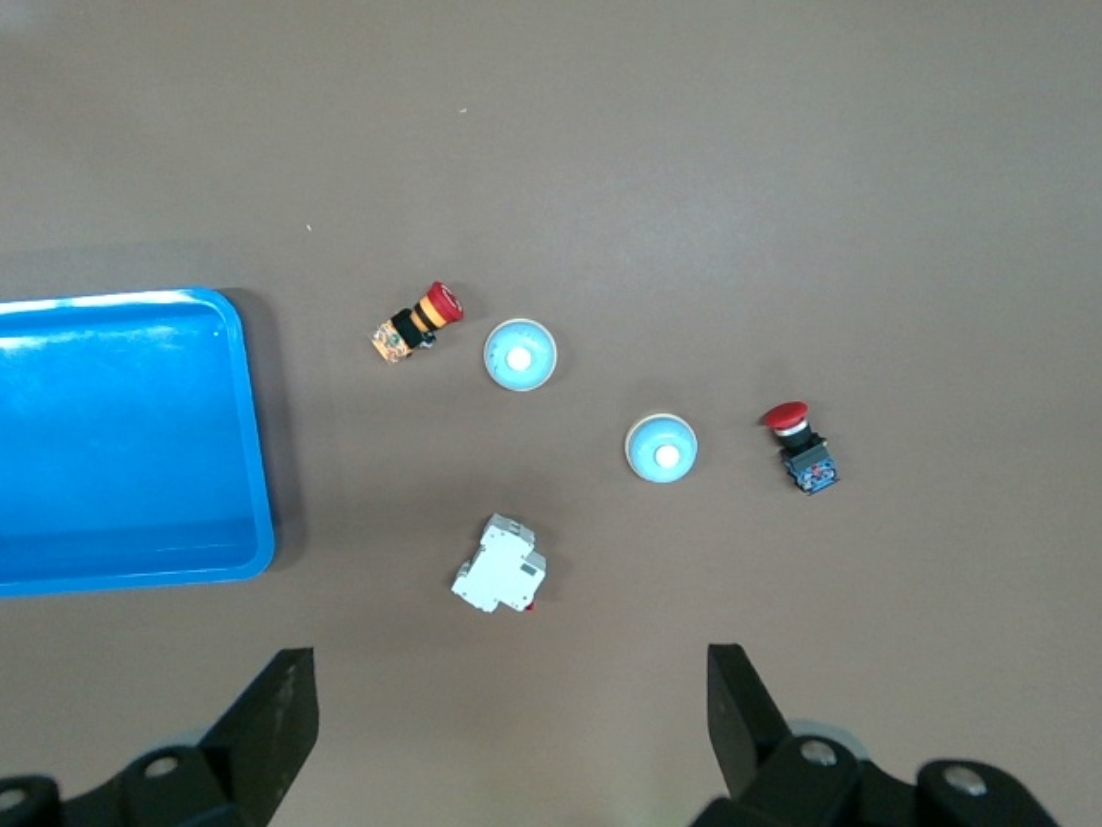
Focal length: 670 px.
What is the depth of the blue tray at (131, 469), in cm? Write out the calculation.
True span ≈ 26.1 cm
Edges: (117, 295), (138, 586)
Span in pixels = sqrt((138 - 117)^2 + (586 - 295)^2) = 292 px
Distance from the camera = focal length * true span / span in pixels = 670 * 26.1 / 292 = 59.9 cm
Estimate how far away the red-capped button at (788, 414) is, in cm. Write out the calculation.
True span ≈ 3.8 cm
Edges: (766, 426), (806, 406)
Span in pixels = sqrt((806 - 766)^2 + (426 - 406)^2) = 45 px
Distance from the camera = focal length * true span / span in pixels = 670 * 3.8 / 45 = 56.6 cm
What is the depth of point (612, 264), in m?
0.586
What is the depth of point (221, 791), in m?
0.099
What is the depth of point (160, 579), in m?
0.604
